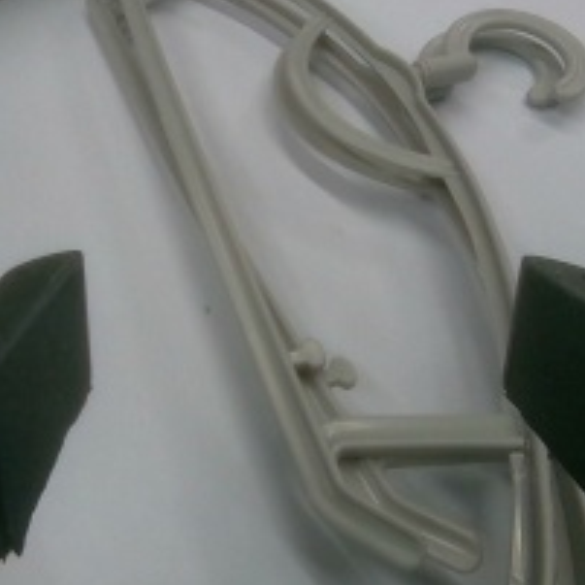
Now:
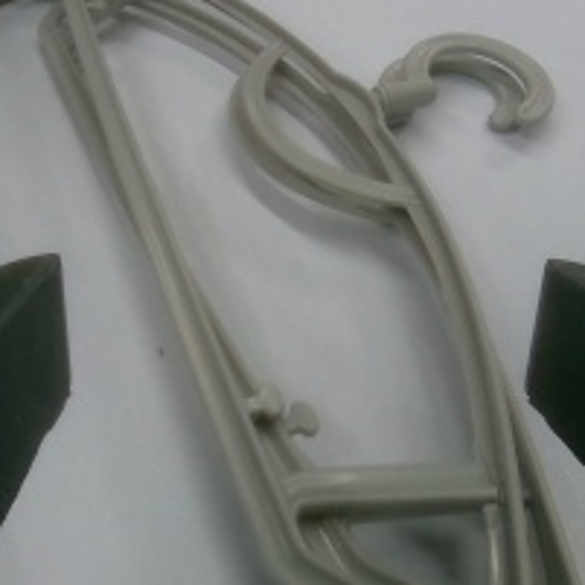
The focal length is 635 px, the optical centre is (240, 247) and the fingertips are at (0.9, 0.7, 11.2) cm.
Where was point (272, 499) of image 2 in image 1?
[314, 441]
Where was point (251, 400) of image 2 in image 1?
[295, 353]
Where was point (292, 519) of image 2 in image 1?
[332, 459]
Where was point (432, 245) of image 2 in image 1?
[468, 216]
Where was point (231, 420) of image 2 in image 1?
[275, 371]
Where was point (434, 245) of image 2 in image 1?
[470, 216]
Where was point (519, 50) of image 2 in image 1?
[560, 27]
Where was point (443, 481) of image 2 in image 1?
[473, 430]
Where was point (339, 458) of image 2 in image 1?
[375, 408]
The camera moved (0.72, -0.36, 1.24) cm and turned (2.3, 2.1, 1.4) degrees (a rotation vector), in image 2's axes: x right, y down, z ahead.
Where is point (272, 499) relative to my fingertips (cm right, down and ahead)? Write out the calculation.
Match in image 1: (314, 441)
Lens distortion: small
Without the rotation = (314, 441) rotated by (-2.3, -2.1, -1.4) degrees = (296, 467)
Parallax in y = 467 - 499 = -32 px
Pixels from centre = 467 - 247 = 220 px
Depth = (focal length * move down - pixels from centre * move ahead) / parallax = (635 * (-0.36) - 220 * 1.24) / (-32) = (-228.6 - 272.8) / (-32) = -501.4 / (-32) = 15.7 cm
Right of the camera = (x - centre x) * depth / focal length = (272 - 240) * 15.7 / 635 = 0.8 cm
Down from the camera = (y - centre y) * depth / focal length = (499 - 247) * 15.7 / 635 = 6.2 cm
Offset = (right, down, depth) - fingertips = (0.8, 6.2, 15.7) - (0.9, 0.7, 11.2) = (-0.1, 5.5, 4.5) cm
Between the fingers? no
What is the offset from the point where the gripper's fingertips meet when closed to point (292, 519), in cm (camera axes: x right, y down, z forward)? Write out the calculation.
Match in image 1: (332, 459)
Lens distortion: small
Without the rotation = (332, 459) rotated by (-2.3, -2.1, -1.4) degrees = (315, 485)
Parallax in y = 485 - 519 = -34 px
Pixels from centre = 485 - 247 = 238 px
Depth = (focal length * move down - pixels from centre * move ahead) / parallax = (635 * (-0.36) - 238 * 1.24) / (-34) = (-228.6 - 295.12) / (-34) = -523.72 / (-34) = 15.4 cm
Right of the camera = (x - centre x) * depth / focal length = (292 - 240) * 15.4 / 635 = 1.3 cm
Down from the camera = (y - centre y) * depth / focal length = (519 - 247) * 15.4 / 635 = 6.6 cm
Offset = (right, down, depth) - fingertips = (1.3, 6.6, 15.4) - (0.9, 0.7, 11.2) = (0.4, 5.9, 4.2) cm
Between the fingers? no
